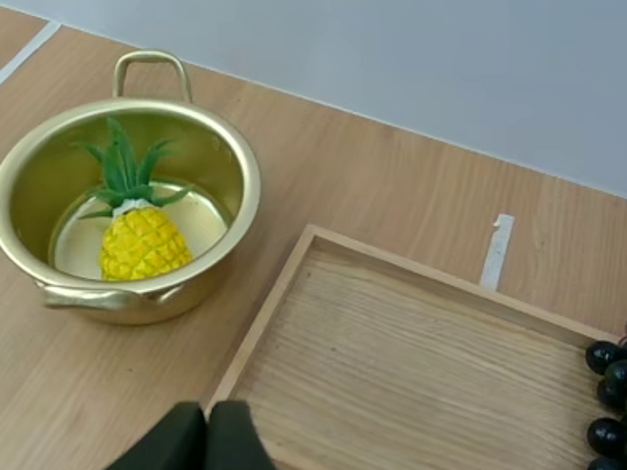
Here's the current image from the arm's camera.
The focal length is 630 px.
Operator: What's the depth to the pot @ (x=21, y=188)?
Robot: roughly 15.3 inches
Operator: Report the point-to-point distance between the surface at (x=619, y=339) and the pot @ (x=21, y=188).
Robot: roughly 15.4 inches
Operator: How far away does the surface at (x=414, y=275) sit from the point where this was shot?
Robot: roughly 16.5 inches
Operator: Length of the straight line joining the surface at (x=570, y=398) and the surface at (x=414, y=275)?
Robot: roughly 4.8 inches
